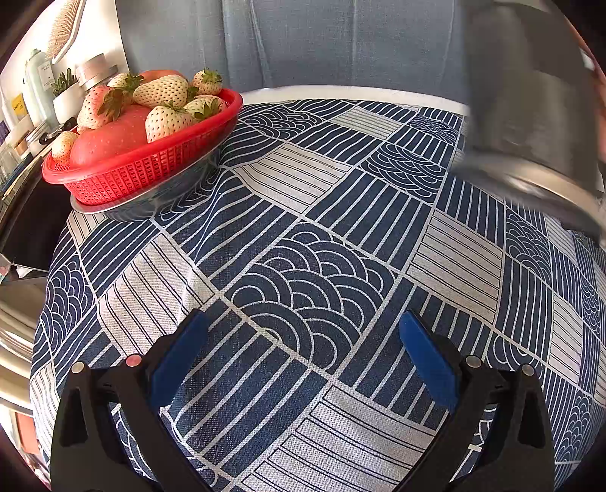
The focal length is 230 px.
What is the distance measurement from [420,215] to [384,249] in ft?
0.159

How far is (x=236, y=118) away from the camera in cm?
14.5

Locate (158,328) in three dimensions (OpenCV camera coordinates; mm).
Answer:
(-81, 46, 107)

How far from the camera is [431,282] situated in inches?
4.91

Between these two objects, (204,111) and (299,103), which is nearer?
(204,111)

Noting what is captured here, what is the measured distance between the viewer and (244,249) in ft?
0.455

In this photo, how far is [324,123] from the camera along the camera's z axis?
242 millimetres

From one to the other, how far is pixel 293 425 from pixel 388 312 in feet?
0.248

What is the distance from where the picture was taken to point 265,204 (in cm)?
16.1

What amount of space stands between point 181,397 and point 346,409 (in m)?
0.081

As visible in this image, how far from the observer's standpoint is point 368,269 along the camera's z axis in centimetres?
13.1

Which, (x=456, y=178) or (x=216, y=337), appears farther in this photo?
(x=456, y=178)

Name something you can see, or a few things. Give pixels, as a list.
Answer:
- holder (530, 106)

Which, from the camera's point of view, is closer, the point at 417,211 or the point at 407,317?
the point at 407,317

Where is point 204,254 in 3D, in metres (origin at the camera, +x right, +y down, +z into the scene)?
(-0.060, 0.005, 0.136)

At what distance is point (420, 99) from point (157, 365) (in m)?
0.519

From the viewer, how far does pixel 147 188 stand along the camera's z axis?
0.372ft

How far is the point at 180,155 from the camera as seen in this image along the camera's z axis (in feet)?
0.370
